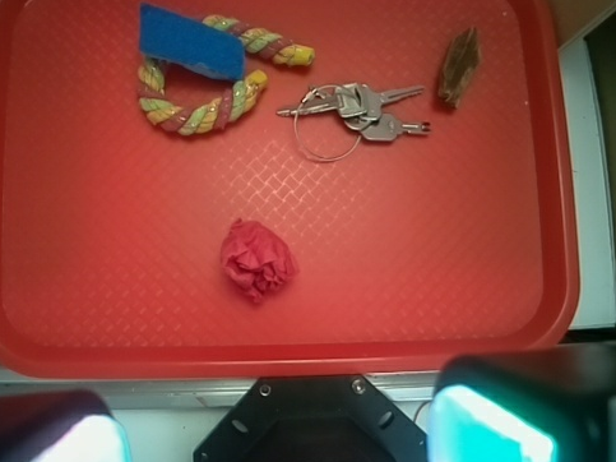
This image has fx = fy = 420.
- Let me know the length of the blue sponge at (191, 41). Use inches. A rough figure will do.
- My estimate is 3 in.
- Estimate the real-world distance between the red tray at (12, 327) and the blue sponge at (191, 41). Use inches. A rough figure will do.
- Roughly 9 in in a straight line.
- How far away from the viewer does the red tray at (12, 327) sit? Use inches. A rough figure will do.
- It's about 11 in away.
